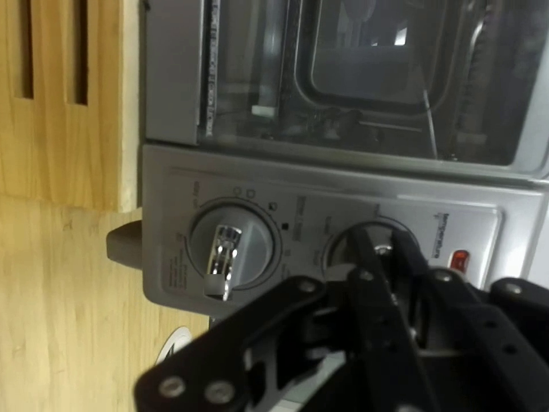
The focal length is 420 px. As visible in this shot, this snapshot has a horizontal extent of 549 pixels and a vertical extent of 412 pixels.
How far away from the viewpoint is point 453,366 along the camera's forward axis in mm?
89

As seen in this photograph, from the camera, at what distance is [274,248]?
7.16 inches

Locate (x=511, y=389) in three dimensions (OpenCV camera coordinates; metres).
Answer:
(0.043, 0.033, 0.072)

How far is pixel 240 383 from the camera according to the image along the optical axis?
0.09 metres

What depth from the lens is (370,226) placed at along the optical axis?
173mm

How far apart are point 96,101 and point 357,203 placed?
11.4 cm

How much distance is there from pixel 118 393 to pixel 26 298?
14.4 centimetres

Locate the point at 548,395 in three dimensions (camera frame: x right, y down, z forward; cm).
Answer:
(4.8, 3.3, 6.9)

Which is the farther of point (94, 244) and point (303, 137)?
point (94, 244)

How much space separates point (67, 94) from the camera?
0.595 feet

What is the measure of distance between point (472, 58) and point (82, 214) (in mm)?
231

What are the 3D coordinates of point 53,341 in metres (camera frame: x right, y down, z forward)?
(-0.131, 0.081, 0.262)

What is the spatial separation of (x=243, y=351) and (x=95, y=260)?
0.719 feet

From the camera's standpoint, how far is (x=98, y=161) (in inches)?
7.21

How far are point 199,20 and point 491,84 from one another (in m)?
0.12

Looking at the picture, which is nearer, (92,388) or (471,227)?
(471,227)

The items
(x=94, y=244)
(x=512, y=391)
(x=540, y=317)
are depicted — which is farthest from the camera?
(x=94, y=244)

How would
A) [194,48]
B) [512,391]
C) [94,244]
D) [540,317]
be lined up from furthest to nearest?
1. [94,244]
2. [194,48]
3. [540,317]
4. [512,391]

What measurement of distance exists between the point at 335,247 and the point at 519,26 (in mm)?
120

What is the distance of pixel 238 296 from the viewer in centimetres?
19.1

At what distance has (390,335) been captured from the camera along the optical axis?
0.299 feet

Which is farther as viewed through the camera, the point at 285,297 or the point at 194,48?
the point at 194,48

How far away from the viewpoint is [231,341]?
0.319ft
